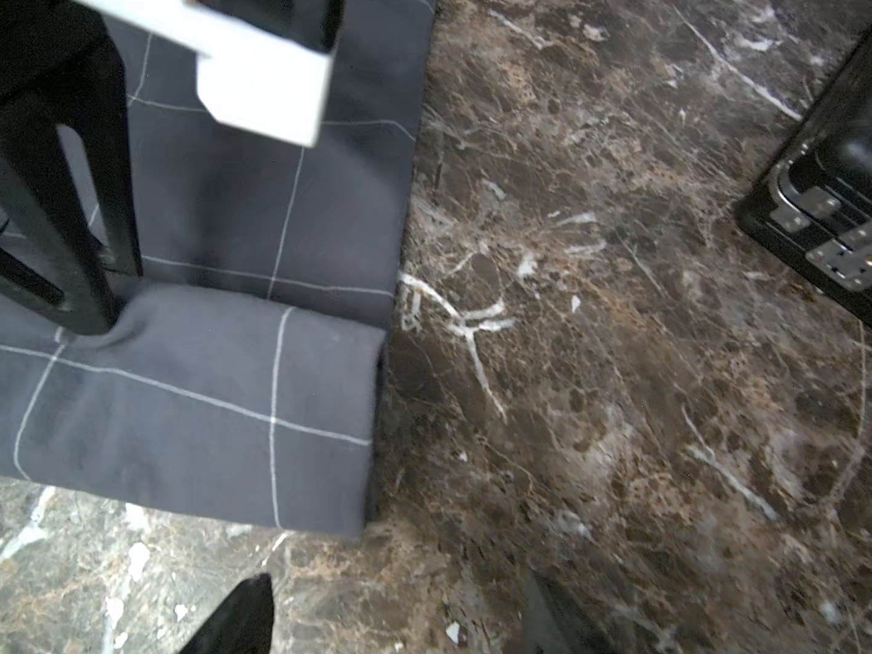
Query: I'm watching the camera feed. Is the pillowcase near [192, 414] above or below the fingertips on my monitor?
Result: above
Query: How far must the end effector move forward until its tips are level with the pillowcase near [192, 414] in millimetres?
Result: roughly 73 millimeters
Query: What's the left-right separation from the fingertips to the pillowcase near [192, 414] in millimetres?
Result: left by 80 millimeters
